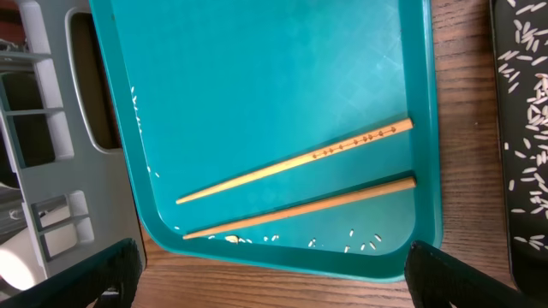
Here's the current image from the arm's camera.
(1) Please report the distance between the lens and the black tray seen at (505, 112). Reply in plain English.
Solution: 16.3 centimeters from the camera.
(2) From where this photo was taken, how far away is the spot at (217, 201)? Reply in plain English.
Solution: Estimated at 27.9 centimeters.
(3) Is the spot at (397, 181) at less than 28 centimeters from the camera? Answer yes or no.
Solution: yes
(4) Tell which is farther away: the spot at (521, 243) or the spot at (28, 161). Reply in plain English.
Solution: The spot at (28, 161) is further away.
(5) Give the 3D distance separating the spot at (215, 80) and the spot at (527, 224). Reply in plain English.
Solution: About 24.9 centimeters.
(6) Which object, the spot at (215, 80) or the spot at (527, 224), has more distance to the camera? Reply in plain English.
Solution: The spot at (215, 80) is further away.
